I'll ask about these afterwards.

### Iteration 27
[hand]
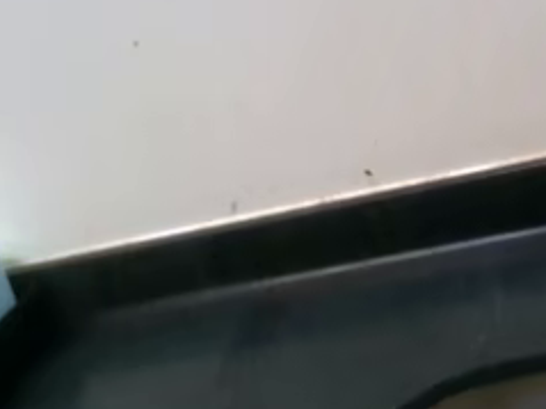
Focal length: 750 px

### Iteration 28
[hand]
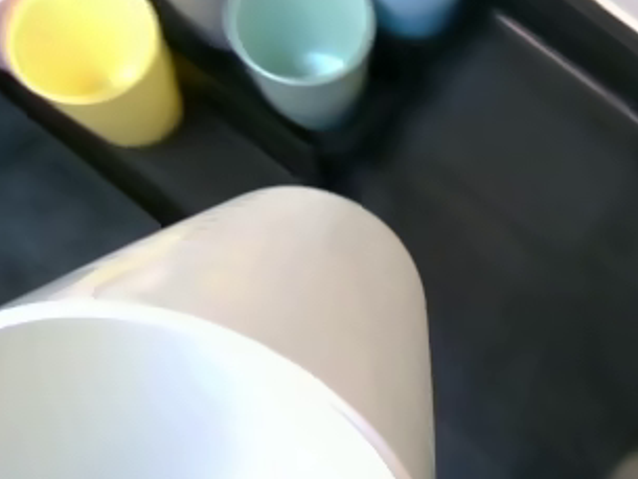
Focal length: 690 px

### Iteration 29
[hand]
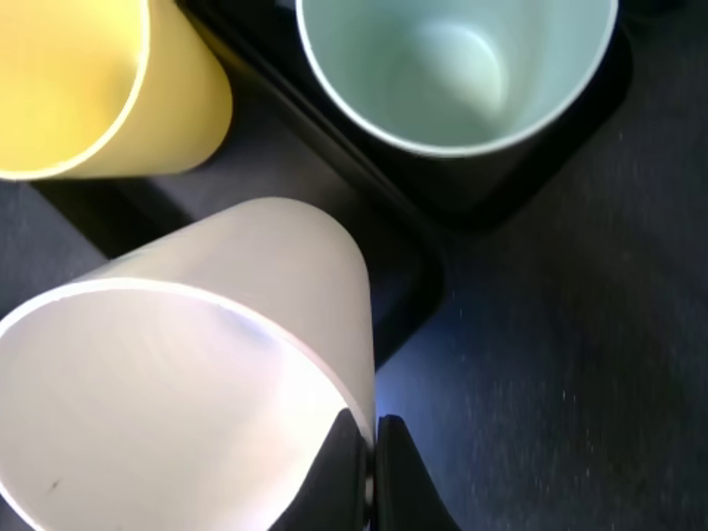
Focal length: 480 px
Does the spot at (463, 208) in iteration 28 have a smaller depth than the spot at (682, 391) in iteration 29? No.
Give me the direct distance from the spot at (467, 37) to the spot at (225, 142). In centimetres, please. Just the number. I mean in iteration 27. 17.3
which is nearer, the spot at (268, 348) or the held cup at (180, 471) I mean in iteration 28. spot at (268, 348)
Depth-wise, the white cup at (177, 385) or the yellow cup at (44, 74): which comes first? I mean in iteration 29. white cup
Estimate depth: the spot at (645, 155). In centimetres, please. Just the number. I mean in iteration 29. 17.9
